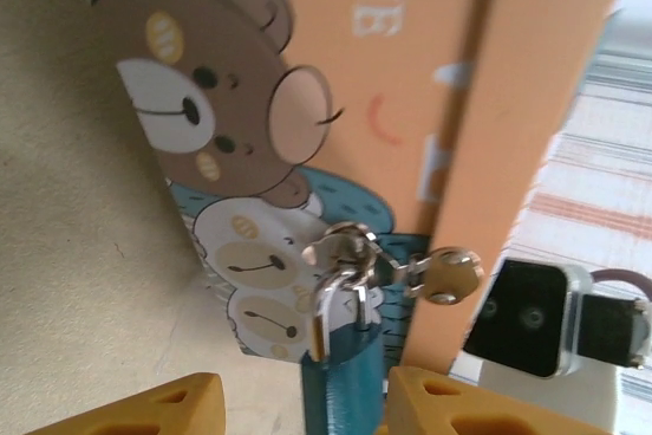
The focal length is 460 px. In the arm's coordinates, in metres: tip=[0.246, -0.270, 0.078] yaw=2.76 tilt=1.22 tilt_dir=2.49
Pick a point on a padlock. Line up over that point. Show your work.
Padlock: at (340, 397)
Going straight down, the gripper lands at: (57, 300)
Offset right in the picture ≈ 0.004 m
Offset up in the picture ≈ -0.006 m
Picture right, in the arm's axes = (cos(yaw), sin(yaw)) = (cos(2.76), sin(2.76)) = (-0.928, 0.372)
Picture up, in the arm's axes = (-sin(yaw), cos(yaw)) = (-0.372, -0.928)
Move = offset right × picture right + offset up × picture up = 0.004 × (-0.928, 0.372) + (-0.006) × (-0.372, -0.928) = (-0.001, 0.007) m
New position = tip + move = (0.246, -0.270) + (-0.001, 0.007) = (0.245, -0.263) m
Distance to move = √((-0.001)² + 0.007²) = 0.007 m
Already lined up (within 0.02 m)? 0.007 < 0.02, so yes
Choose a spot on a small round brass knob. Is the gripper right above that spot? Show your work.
Small round brass knob: at (450, 276)
Going straight down, the gripper lands at: (57, 300)
Offset right in the picture ≈ 0.026 m
Offset up in the picture ≈ 0.017 m
Picture right, in the arm's axes = (cos(yaw), sin(yaw)) = (cos(2.76), sin(2.76)) = (-0.928, 0.372)
Picture up, in the arm's axes = (-sin(yaw), cos(yaw)) = (-0.372, -0.928)
Move = offset right × picture right + offset up × picture up = 0.026 × (-0.928, 0.372) + 0.017 × (-0.372, -0.928) = (-0.030, -0.006) m
New position = tip + move = (0.246, -0.270) + (-0.030, -0.006) = (0.216, -0.276) m
Distance to move = √((-0.030)² + (-0.006)²) = 0.031 m
Lined up (within 0.02 m)? 0.031 ≥ 0.02, so no
